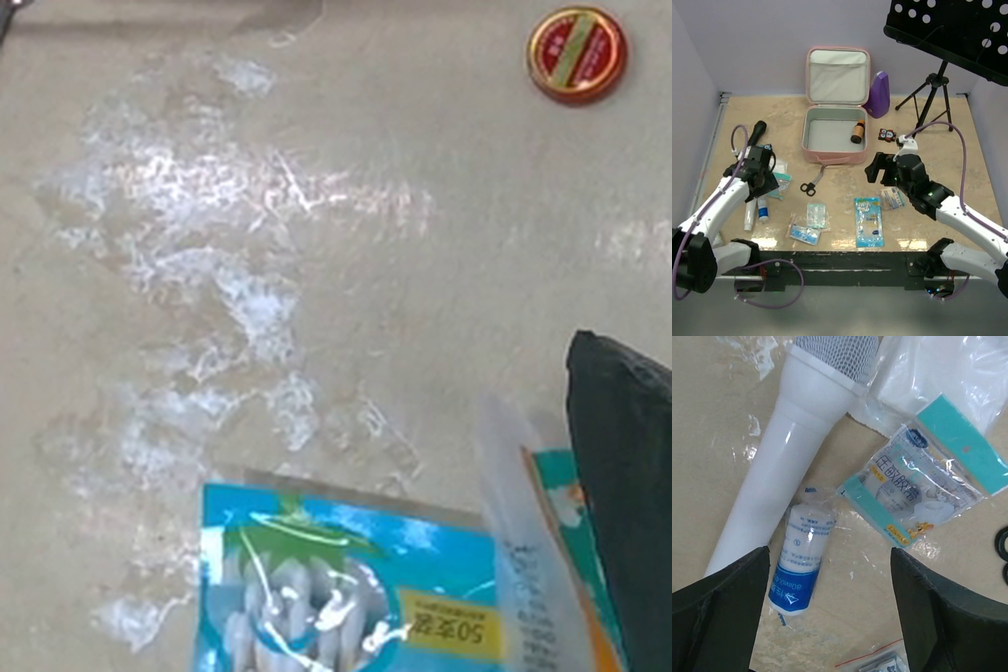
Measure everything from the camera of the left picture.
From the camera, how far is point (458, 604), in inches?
Roughly 10.8 inches.
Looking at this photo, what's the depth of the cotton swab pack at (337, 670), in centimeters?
Its depth is about 28.2 centimeters.
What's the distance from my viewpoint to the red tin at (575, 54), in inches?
About 10.8 inches.
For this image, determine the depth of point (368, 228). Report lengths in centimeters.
That's 29.8 centimeters.
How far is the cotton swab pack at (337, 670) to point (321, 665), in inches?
Estimated: 0.2 inches.
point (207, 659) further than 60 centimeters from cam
no
